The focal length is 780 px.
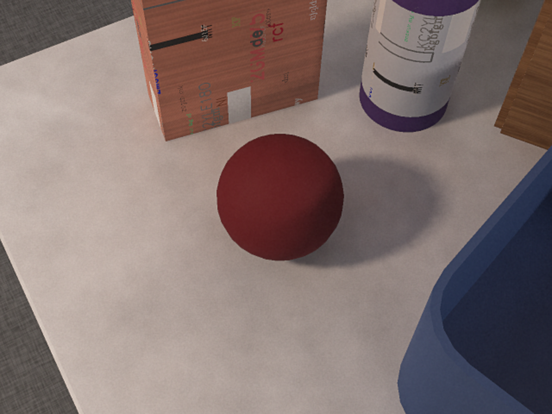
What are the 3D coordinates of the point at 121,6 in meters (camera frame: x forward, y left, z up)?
(1.597, 0.316, 0.409)

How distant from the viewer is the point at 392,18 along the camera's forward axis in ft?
1.343

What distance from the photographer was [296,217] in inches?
14.96

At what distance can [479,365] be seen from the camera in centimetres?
39.5

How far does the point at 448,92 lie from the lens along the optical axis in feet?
1.514

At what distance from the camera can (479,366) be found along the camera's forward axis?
0.395 metres

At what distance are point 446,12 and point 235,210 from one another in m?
0.145

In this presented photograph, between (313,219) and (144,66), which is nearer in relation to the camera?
(313,219)

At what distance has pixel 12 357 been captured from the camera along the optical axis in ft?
3.920

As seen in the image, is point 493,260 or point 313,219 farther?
point 493,260

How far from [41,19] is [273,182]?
1335mm

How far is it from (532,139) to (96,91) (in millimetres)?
269

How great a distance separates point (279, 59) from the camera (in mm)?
445

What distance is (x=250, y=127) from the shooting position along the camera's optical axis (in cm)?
47.7

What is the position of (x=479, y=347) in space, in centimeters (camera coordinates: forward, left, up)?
(40.1, -10.4, -7.2)

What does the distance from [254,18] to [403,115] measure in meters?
0.110

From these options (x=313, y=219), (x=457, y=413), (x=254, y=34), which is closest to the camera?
(x=457, y=413)
